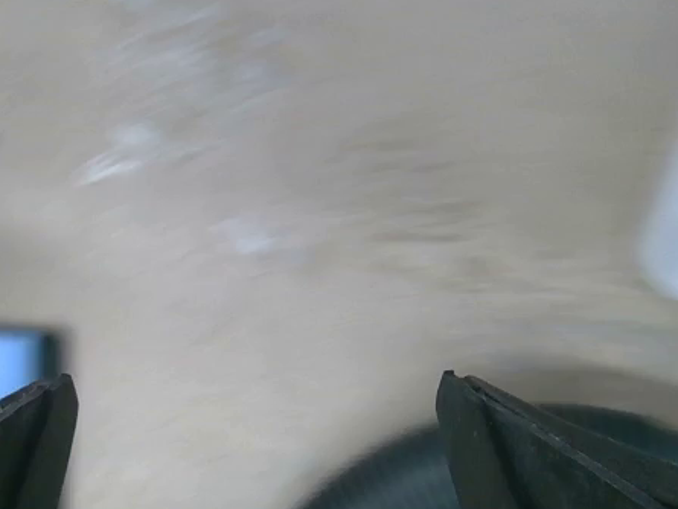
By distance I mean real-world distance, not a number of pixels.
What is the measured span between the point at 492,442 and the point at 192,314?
0.688ft

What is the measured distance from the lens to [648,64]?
29.4 cm

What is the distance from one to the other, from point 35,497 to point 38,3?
0.28m

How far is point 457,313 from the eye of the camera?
0.979 ft

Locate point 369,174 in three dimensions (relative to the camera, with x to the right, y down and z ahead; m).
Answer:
(0.013, -0.036, 0.302)

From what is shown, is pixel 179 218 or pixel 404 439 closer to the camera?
pixel 404 439

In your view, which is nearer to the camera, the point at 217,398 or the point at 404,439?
the point at 404,439

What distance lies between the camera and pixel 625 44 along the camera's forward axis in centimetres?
29.5

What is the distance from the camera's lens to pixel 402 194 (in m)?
0.30

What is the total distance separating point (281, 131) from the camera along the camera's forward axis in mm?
304

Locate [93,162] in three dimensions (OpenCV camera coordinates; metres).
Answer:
(-0.120, -0.045, 0.310)

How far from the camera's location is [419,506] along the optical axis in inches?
10.17

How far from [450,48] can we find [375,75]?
0.04 metres

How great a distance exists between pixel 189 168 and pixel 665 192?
0.21 meters

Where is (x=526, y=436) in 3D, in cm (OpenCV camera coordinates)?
(2.9, 2.8, 10.6)

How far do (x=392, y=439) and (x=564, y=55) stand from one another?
0.603ft

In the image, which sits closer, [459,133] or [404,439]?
[404,439]

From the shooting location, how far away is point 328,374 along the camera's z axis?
302 millimetres

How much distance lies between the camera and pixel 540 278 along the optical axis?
296mm

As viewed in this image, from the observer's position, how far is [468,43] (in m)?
0.30

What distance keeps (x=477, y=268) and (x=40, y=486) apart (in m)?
0.22
